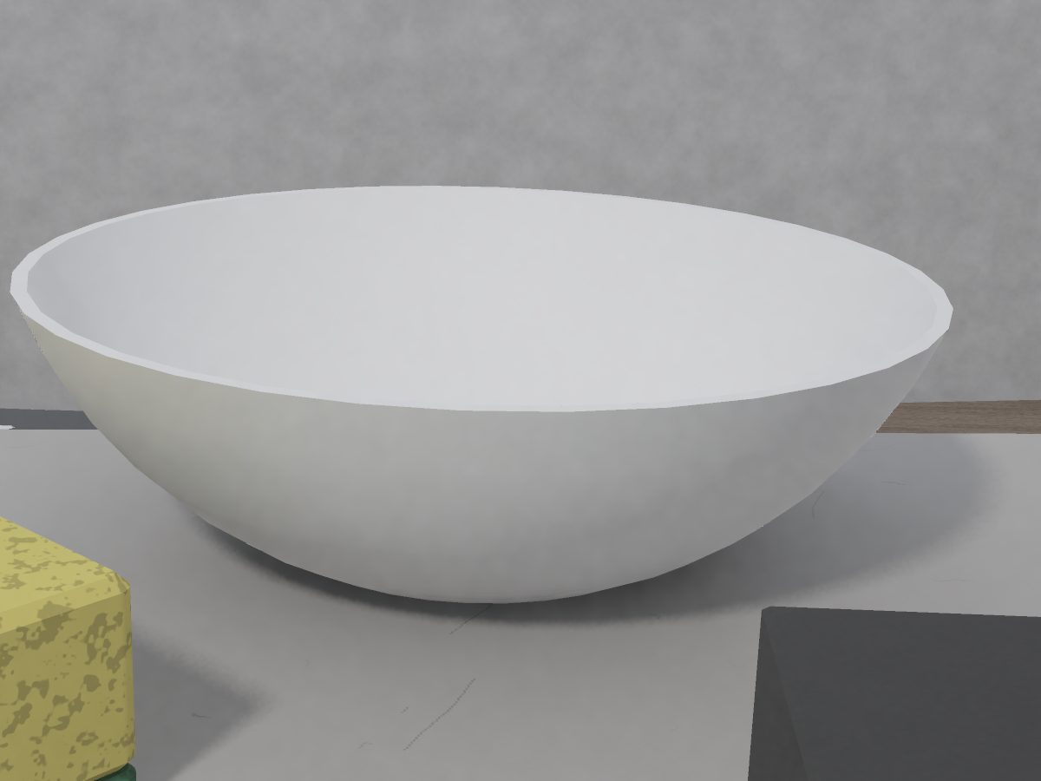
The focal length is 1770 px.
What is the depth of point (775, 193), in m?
2.819
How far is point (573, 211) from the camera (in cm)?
44.1
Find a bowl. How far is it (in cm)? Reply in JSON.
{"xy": [481, 338], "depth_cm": 43.3}
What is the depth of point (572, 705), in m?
0.295
